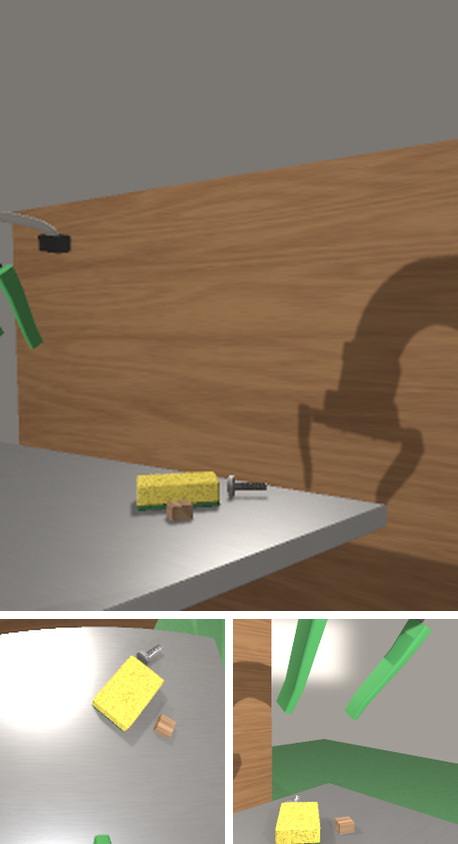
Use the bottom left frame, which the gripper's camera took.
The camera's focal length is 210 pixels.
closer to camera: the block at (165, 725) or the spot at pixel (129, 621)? Looking at the block at (165, 725) and the spot at pixel (129, 621), the camera sits closer to the block at (165, 725).
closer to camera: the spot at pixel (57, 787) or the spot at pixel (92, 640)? Looking at the spot at pixel (57, 787) and the spot at pixel (92, 640), the camera sits closer to the spot at pixel (57, 787).
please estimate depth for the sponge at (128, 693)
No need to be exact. The sponge at (128, 693) is at a depth of 14 in.
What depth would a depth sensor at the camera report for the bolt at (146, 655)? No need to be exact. In this image, the depth of the bolt at (146, 655) is roughly 15 in.
